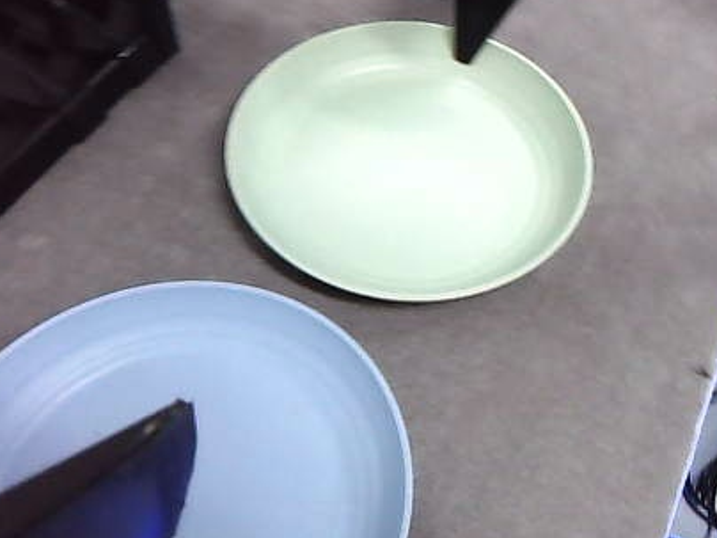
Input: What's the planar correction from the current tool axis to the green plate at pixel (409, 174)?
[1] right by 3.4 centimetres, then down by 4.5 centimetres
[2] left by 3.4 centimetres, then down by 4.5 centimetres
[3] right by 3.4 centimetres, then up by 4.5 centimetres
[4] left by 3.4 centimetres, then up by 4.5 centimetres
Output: 2
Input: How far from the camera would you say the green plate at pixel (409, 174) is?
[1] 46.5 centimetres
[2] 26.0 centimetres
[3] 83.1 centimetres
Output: 1
